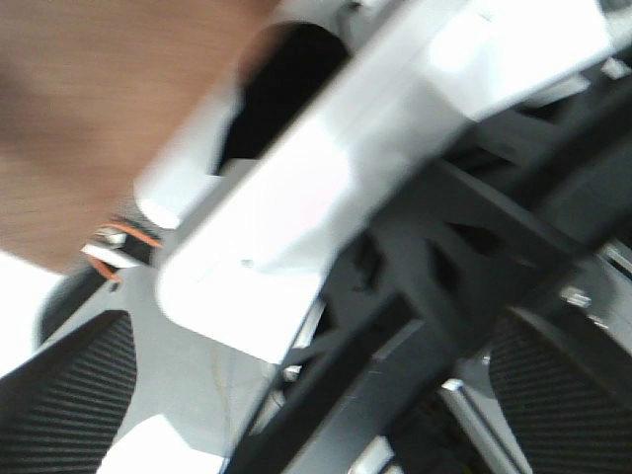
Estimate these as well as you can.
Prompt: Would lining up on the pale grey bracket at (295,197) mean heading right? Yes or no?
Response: no

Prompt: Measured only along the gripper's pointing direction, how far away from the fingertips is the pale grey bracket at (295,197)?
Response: approx. 31.9 centimeters

